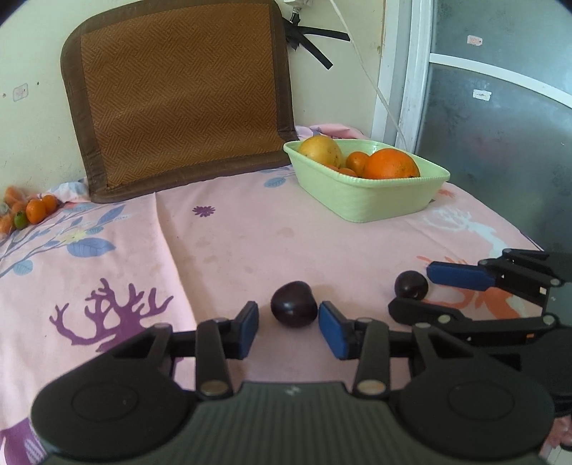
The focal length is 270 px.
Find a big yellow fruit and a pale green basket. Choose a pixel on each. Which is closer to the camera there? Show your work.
Big yellow fruit: pixel (320, 149), depth ≈ 30.9 cm
Pale green basket: pixel (360, 200), depth ≈ 24.7 cm
Comparison: 24.7 < 30.9
Answer: pale green basket
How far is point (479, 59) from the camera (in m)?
0.32
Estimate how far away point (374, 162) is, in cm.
27.1
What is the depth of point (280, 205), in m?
0.30
